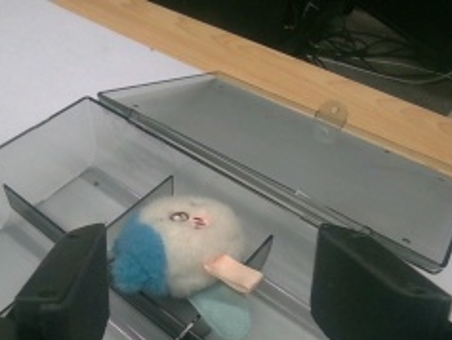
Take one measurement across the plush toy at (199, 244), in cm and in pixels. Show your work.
True span ≈ 4.2 cm
Edge pixels: (176, 297), (218, 203)
Apparent span = sqrt((218 - 176)^2 + (297 - 203)^2) = 103 px
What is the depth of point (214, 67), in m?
0.36
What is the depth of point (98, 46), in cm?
35.4
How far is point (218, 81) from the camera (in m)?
0.30
